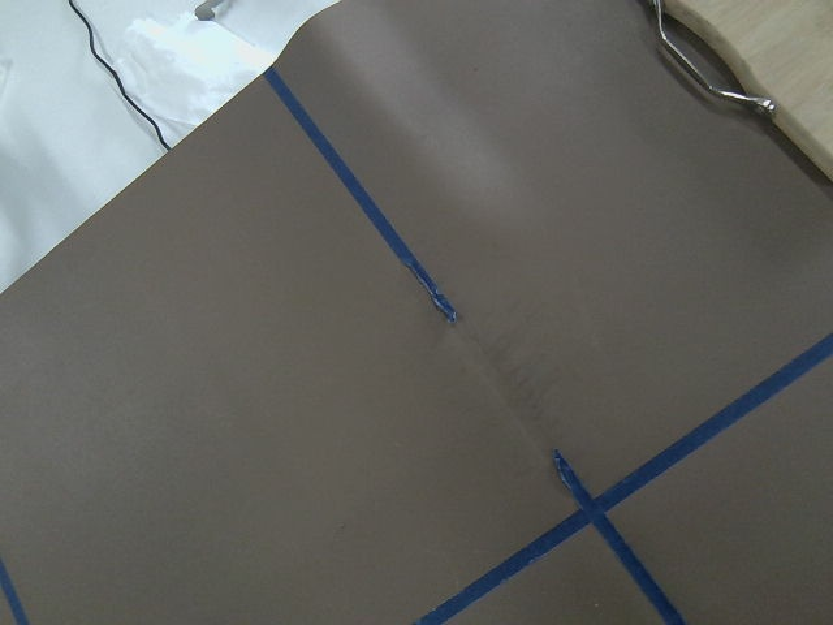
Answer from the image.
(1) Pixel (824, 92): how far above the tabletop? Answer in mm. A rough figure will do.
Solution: Its height is 17 millimeters.
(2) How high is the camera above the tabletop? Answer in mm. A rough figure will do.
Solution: It's 403 millimeters up.
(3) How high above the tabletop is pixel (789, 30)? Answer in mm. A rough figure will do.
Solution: It's 17 millimeters up.
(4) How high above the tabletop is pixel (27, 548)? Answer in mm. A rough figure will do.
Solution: Its height is 0 millimeters.
